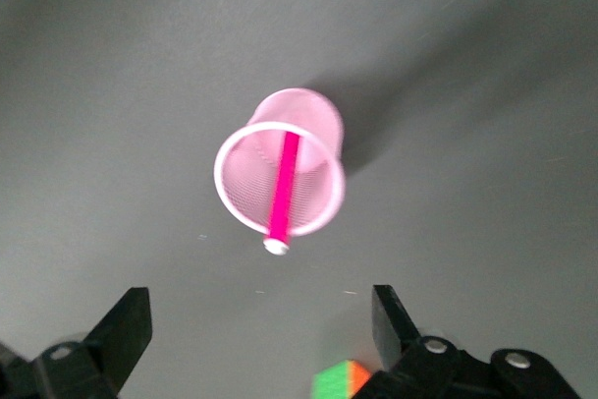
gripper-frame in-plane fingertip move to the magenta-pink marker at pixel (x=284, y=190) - right by 8 mm; up by 36 mm
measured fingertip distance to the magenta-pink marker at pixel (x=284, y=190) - 122 mm
